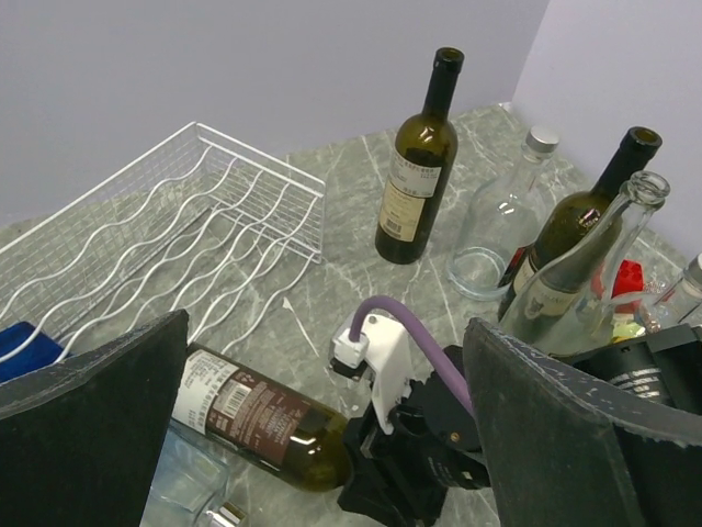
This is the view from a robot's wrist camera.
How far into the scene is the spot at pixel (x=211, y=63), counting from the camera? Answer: ~0.643 m
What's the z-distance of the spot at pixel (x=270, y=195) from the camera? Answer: ~0.745 m
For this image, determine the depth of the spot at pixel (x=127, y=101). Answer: ~0.624 m
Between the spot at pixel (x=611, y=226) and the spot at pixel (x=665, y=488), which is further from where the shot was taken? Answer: the spot at pixel (x=611, y=226)
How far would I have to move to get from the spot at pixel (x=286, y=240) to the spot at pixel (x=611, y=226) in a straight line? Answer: ~0.420 m
